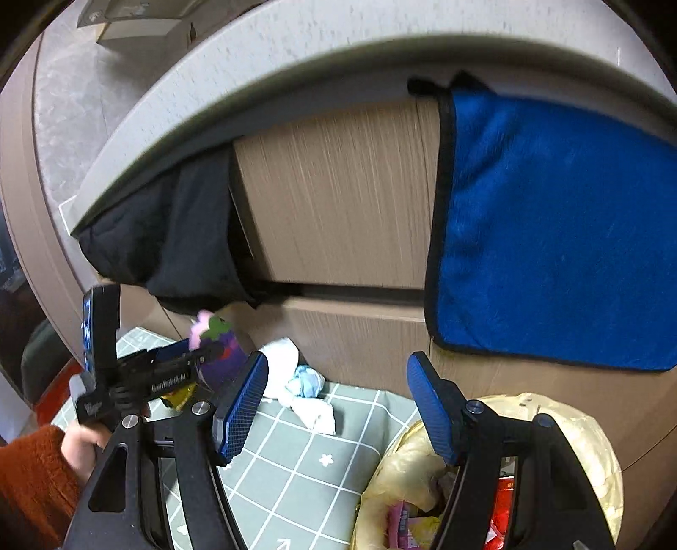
[request] Which object, the bag at (x=423, y=466) or the blue towel at (x=550, y=220), has more distance to the camera?
[reply] The bag.
[request] Please compute the straight-line distance between the blue towel at (x=550, y=220) and the green checked mat at (x=296, y=457). I need it in centimeters.
[reply] About 28.0 centimeters.
[request] Where along the depth axis is the green checked mat at (x=296, y=457), counting from the camera (centimeters)?
[reply] About 21.2 centimeters.
[request] what depth is the spot at (x=499, y=436) at
I need it in centimeters.
[reply] About 5.6 centimeters.
[request] How far back from the lens is the spot at (x=317, y=298) (centimeters)?
[reply] About 23.7 centimeters.
[request] Length of the straight line joining the spot at (x=317, y=298) and the bag at (x=423, y=466) (centimeters)?
[reply] About 17.8 centimeters.
[request] Estimate the distance between the camera and the spot at (x=445, y=421). I need it in centimeters.
[reply] About 7.0 centimeters.
